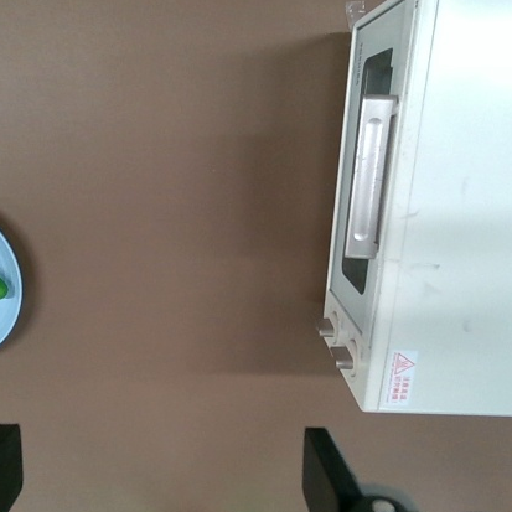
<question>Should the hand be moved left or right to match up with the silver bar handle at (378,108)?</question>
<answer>Should be right.</answer>
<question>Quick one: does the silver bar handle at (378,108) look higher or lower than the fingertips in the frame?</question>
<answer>In the frame, the silver bar handle at (378,108) appears higher than the fingertips.</answer>
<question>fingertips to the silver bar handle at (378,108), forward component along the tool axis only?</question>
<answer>Still 24.2 cm.</answer>
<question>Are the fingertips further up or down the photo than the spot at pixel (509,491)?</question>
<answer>The fingertips are further up in the photo.</answer>
